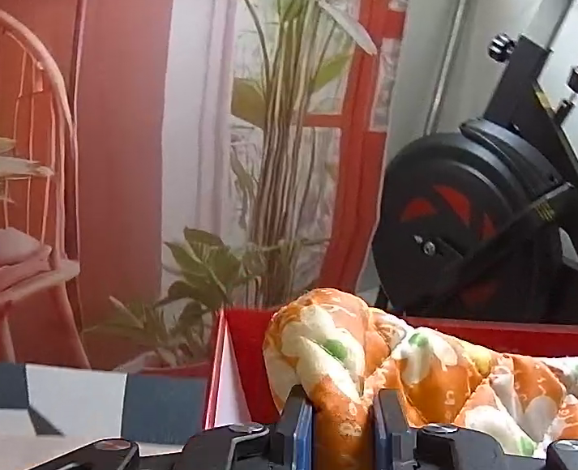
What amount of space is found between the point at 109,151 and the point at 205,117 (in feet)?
0.421

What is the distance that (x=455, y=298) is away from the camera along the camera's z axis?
1.204 metres

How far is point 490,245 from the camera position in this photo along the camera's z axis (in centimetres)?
109.8

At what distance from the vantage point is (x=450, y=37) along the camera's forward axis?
4.539 feet

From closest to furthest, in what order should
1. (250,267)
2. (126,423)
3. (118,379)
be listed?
(126,423) < (118,379) < (250,267)

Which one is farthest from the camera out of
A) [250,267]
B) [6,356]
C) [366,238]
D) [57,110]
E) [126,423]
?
[366,238]

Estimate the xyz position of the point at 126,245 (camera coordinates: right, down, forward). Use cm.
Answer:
(-21.1, 1.3, 76.6)

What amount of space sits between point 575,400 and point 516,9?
49.97 inches

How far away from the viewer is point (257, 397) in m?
0.409

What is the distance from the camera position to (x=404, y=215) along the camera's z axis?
1.285 m

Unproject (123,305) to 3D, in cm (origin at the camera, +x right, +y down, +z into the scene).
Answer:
(-22.5, 9.3, 79.8)

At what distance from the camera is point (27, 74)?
0.596 m

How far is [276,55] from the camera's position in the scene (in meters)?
0.765

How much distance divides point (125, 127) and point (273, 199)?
0.836 ft

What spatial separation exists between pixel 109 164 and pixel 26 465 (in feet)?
1.308

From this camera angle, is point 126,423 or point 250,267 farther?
point 250,267

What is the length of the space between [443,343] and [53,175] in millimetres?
592

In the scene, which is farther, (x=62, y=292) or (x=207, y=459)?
(x=62, y=292)

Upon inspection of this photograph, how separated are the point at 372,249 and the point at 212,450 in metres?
1.298

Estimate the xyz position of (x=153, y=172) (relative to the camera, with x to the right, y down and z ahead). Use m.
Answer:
(-0.169, -0.079, 0.742)

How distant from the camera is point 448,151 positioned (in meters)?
1.163

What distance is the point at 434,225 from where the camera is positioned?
4.006 feet

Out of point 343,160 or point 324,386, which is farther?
point 343,160
